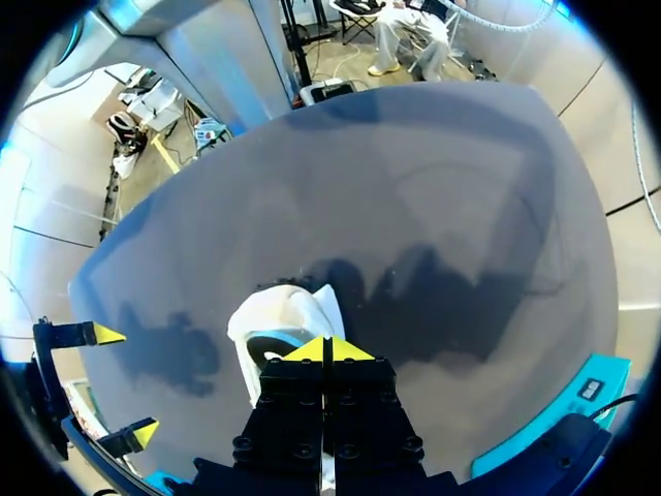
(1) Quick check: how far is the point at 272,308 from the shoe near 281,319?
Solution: 11 mm
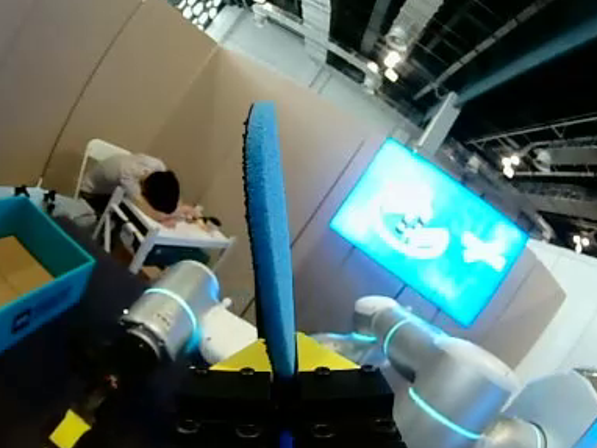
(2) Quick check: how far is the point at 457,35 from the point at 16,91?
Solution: 6183 mm
